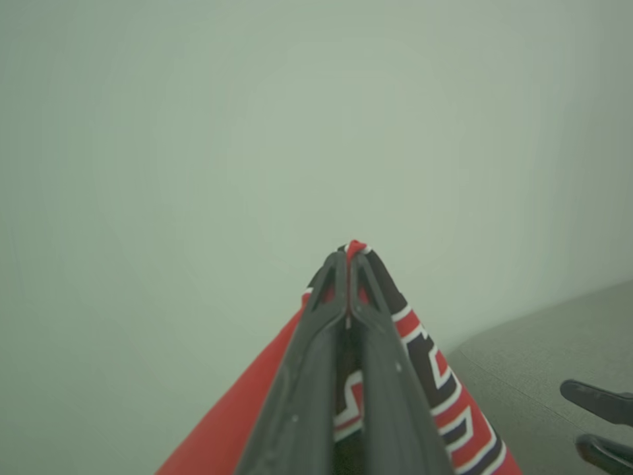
Query: Need depth of point [391, 88] from the camera.
Result: Around 0.572 m.
Query: What's the depth to point [188, 276]?
Result: Close to 0.503 m.
Query: Please identify which of point [548, 206] and point [341, 95] is nearest the camera.
Result: Point [341, 95] is closest.
Query: How far does point [157, 443] lie from the point of view of this shot?
Result: That's 0.514 m.
Query: Tell me the distance between the camera and point [59, 428].
Result: 0.463 m, roughly.
Query: How far does the camera sit from point [153, 227]?
Result: Approximately 0.479 m.
Query: Estimate the true distance between point [153, 227] and point [157, 443].
Result: Straight line: 0.355 m.
